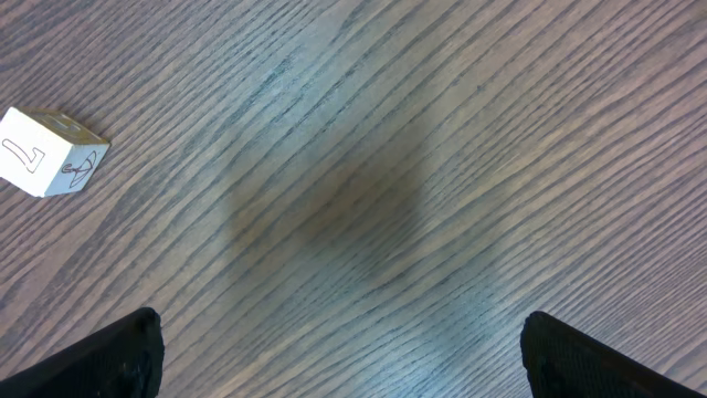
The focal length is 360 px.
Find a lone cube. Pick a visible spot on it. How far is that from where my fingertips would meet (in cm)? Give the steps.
Where the fingertips would meet: at (349, 329), depth ≈ 9.5 cm
Lone cube: at (50, 152), depth ≈ 15.8 cm
Ahead = object depth - fingertip depth = 15.8 - 9.5 = 6.3 cm
Right of the fingertips ≈ -13.4 cm
Down from the fingertips ≈ -5.5 cm
Distance = √(ahead² + right² + down²) = √(6.3² + (-13.4)² + (-5.5)²) = 15.8 cm
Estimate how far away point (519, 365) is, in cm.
21.8
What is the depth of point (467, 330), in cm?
21.3
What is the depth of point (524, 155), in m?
0.199
